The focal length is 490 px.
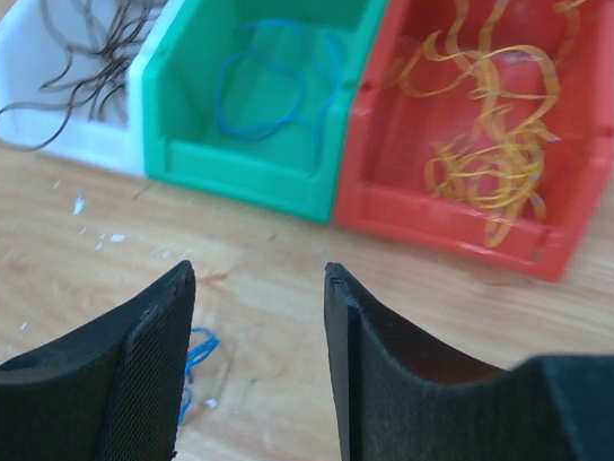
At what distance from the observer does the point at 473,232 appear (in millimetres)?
252

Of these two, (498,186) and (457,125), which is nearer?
(498,186)

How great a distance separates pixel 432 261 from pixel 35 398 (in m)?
0.260

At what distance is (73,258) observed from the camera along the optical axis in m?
0.314

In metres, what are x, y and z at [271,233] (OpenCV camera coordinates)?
(-0.023, 0.002, 0.308)

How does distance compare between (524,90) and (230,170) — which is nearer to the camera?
(230,170)

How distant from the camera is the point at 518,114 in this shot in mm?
319

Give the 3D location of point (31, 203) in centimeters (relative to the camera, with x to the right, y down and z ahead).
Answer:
(-19.8, -1.9, 33.6)

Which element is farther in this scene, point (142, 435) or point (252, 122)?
point (252, 122)

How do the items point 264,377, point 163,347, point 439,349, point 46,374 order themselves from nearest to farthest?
1. point 46,374
2. point 439,349
3. point 163,347
4. point 264,377

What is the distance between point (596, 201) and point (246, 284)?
188 millimetres

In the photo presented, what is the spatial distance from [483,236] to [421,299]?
5.4cm

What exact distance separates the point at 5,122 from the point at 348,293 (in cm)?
30.6

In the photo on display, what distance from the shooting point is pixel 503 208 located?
0.262m

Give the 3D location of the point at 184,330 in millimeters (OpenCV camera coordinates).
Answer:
(-34, 27, 132)

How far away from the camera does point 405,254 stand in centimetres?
29.3

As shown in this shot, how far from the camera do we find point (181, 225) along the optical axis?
31.6 cm

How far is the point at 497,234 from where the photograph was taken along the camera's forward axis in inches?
9.75

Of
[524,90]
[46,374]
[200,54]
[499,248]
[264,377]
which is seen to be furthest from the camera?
[524,90]

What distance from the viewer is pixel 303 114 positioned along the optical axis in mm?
340

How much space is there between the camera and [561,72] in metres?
0.298

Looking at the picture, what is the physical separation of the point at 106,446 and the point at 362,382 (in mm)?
43

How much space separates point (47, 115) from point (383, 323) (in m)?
0.297
